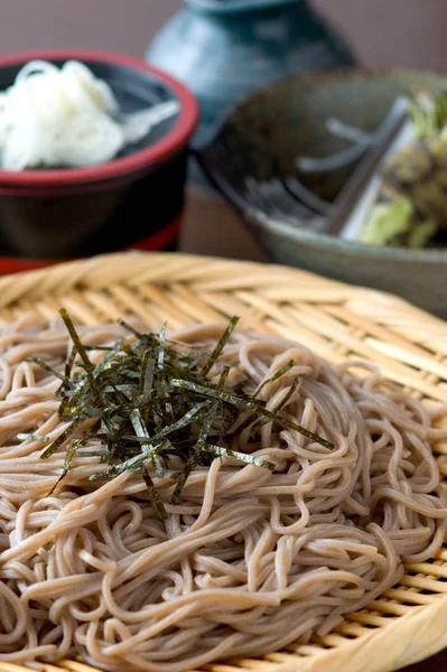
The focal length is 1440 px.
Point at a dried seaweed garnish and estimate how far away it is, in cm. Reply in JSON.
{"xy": [155, 409], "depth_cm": 43.8}
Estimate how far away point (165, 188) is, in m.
0.569
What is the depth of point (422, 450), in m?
0.465
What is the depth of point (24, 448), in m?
0.444
